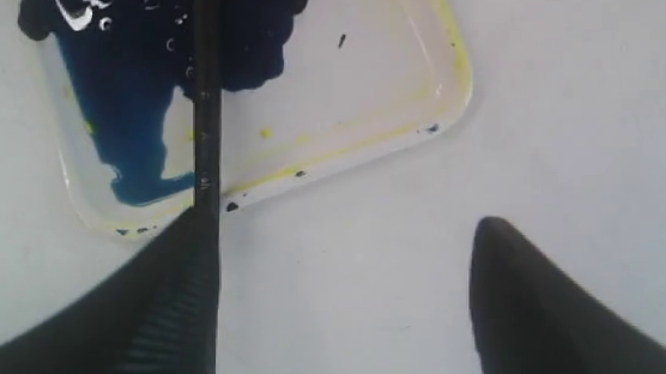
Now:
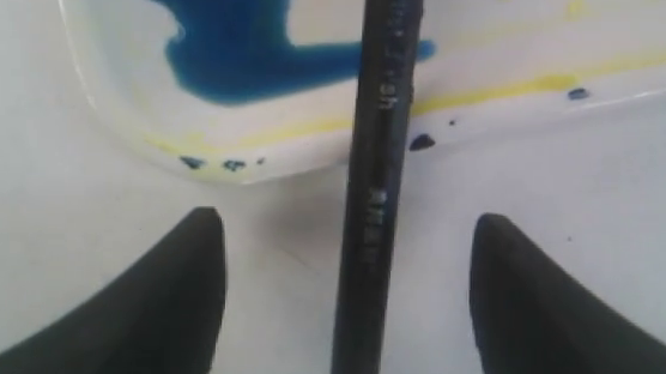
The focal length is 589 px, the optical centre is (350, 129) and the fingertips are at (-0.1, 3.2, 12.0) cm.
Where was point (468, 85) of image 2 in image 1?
[253, 178]
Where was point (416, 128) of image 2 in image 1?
[227, 200]
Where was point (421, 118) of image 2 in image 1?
[230, 195]
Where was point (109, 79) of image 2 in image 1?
[84, 201]
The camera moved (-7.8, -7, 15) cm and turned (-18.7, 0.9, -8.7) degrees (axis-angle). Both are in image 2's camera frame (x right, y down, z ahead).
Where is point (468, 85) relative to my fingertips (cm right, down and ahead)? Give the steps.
Same point in image 1: (253, 178)
Lens distortion: small
Corrected for the turn = (253, 178) rotated by (18.7, -0.9, 8.7) degrees = (249, -33)
Parallax in x = 249 - 468 = -219 px
Pixels from centre = 249 - 350 = -101 px
Depth = (focal length * move right - pixels from centre * move ahead) / parallax = (589 * (-7.8) - (-101) * 15) / (-219) = (-4594.2 - (-1515)) / (-219) = -3079.2 / (-219) = 14.1 cm
Right of the camera = (x - centre x) * depth / focal length = (468 - 350) * 14.1 / 589 = 2.8 cm
Down from the camera = (y - centre y) * depth / focal length = (85 - 129) * 14.1 / 589 = -1.1 cm
Offset = (right, down, depth) - fingertips = (2.8, -1.1, 14.1) - (-0.1, 3.2, 12.0) = (2.9, -4.3, 2.1) cm
Would closing now pinch that exact spot? no
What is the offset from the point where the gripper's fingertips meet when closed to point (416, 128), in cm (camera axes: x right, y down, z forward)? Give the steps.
Same point in image 1: (227, 200)
Lens distortion: small
Corrected for the turn = (227, 200) rotated by (18.7, -0.9, 8.7) degrees = (220, -15)
Parallax in x = 220 - 416 = -196 px
Pixels from centre = 220 - 350 = -130 px
Depth = (focal length * move right - pixels from centre * move ahead) / parallax = (589 * (-7.8) - (-130) * 15) / (-196) = (-4594.2 - (-1950)) / (-196) = -2644.2 / (-196) = 13.5 cm
Right of the camera = (x - centre x) * depth / focal length = (416 - 350) * 13.5 / 589 = 1.5 cm
Down from the camera = (y - centre y) * depth / focal length = (128 - 129) * 13.5 / 589 = 0.0 cm
Offset = (right, down, depth) - fingertips = (1.5, 0.0, 13.5) - (-0.1, 3.2, 12.0) = (1.6, -3.2, 1.5) cm
Would closing now pinch that exact spot? no
